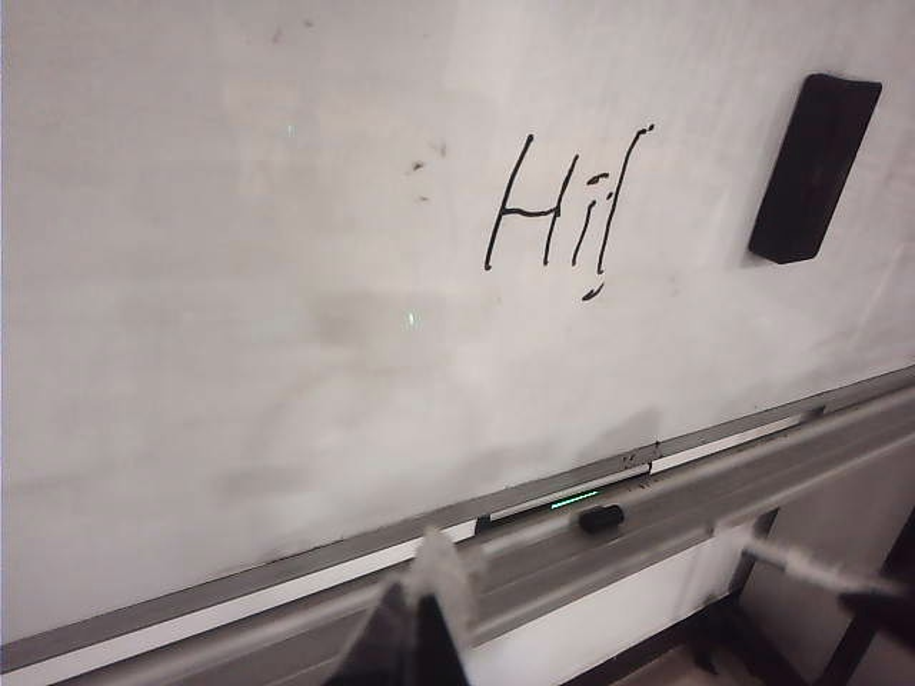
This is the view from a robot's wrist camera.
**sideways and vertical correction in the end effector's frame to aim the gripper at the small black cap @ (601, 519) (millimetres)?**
108 mm right, 282 mm down

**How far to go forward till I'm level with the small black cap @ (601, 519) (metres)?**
approx. 0.310 m

